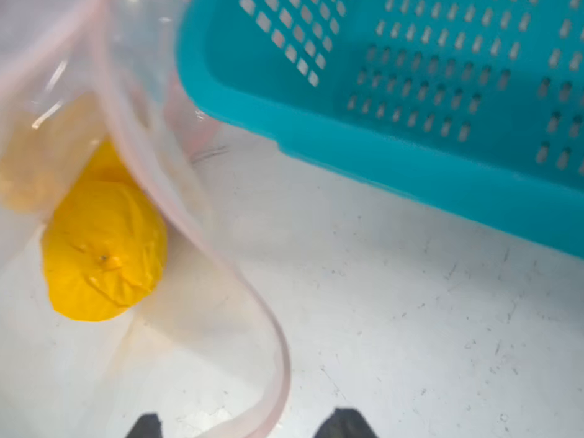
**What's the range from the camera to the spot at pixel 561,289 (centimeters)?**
21.4 cm

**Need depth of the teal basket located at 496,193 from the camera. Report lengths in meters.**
0.129 m

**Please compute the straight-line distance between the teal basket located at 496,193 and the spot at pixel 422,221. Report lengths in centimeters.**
10.8 cm

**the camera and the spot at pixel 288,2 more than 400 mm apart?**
nope

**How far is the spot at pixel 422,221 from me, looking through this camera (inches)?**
9.3 in

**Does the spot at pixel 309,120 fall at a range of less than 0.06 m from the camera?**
nope

